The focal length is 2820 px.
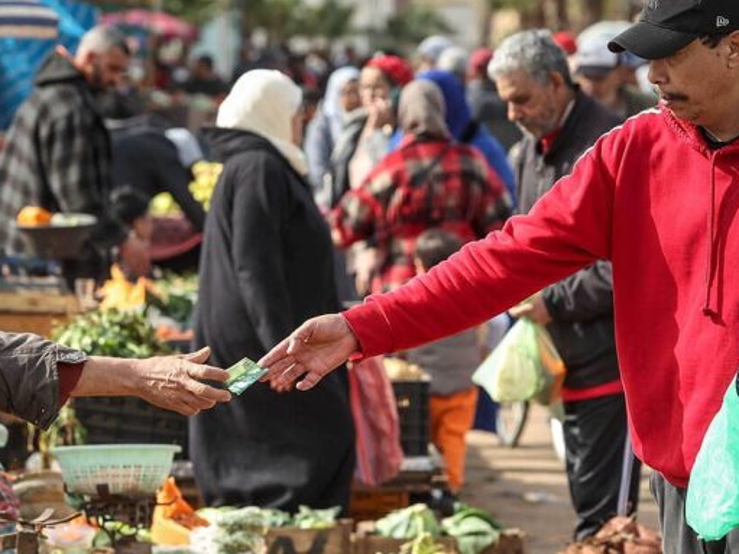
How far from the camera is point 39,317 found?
488 inches

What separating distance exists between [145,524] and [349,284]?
1017cm

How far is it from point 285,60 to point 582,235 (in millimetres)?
46376

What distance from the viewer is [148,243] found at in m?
17.7

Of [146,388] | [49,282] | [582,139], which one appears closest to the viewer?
[146,388]

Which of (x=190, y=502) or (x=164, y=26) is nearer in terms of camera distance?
(x=190, y=502)

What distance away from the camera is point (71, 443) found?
11671mm

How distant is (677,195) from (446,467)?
22.9 ft

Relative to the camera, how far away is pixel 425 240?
13.2 meters

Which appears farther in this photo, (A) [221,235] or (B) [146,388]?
(A) [221,235]

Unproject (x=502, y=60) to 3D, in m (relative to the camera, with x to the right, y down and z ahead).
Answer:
(0.51, -0.83, 10.84)

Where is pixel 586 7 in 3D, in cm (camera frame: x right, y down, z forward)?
(431, -535, 5619)

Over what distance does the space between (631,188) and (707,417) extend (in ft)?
1.94

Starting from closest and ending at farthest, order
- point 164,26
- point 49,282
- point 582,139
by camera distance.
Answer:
point 582,139
point 49,282
point 164,26

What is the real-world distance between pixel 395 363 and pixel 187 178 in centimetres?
527

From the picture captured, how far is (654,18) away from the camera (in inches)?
250

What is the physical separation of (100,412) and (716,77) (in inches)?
226

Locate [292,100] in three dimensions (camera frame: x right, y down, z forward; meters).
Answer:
(-0.30, -0.70, 11.16)

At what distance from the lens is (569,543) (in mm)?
9854

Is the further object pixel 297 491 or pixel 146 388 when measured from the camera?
pixel 297 491

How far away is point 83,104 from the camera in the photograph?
575 inches

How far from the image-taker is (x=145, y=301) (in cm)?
1341

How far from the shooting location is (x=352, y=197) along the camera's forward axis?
13.8 meters
